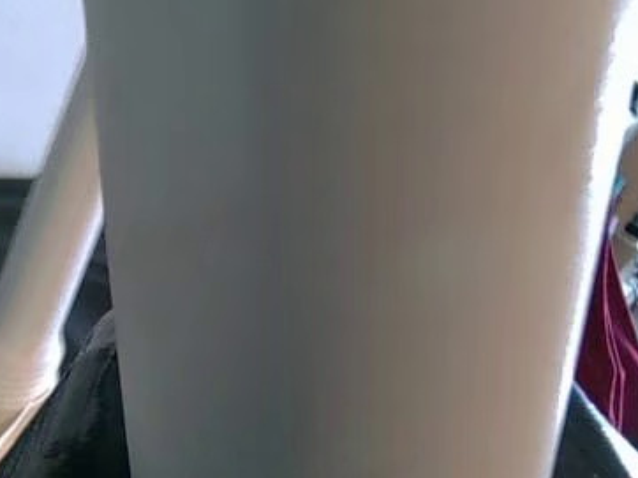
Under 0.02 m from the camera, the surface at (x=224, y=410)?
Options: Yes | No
No
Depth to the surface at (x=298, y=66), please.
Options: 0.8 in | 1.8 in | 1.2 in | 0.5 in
1.8 in
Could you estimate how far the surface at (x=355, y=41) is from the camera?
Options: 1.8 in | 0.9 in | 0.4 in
1.8 in
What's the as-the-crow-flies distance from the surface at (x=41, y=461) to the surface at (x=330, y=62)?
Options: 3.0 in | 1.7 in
1.7 in
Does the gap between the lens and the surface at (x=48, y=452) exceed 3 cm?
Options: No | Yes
Yes
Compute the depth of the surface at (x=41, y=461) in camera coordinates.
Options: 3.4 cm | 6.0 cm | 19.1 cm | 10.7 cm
6.0 cm
